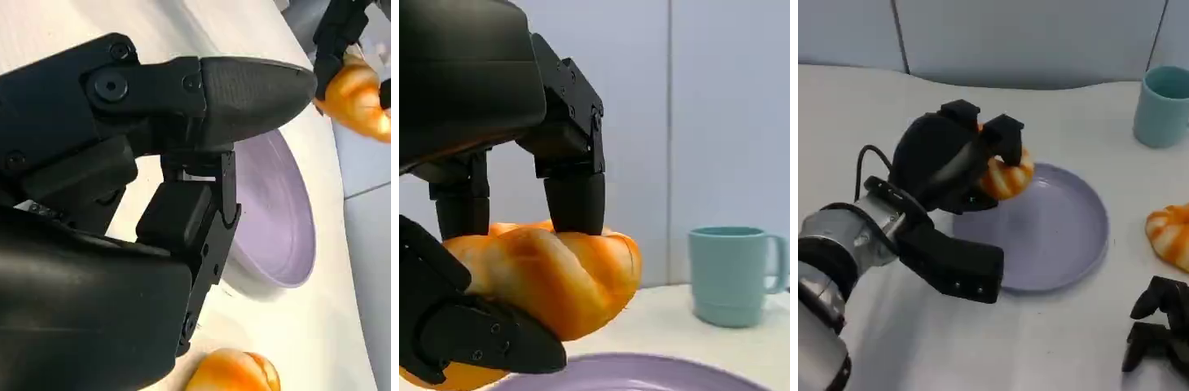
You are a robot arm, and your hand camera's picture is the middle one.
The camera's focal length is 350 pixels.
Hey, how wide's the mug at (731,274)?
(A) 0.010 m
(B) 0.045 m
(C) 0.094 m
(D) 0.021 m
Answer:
(C)
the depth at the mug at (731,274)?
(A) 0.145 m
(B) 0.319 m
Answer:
(B)
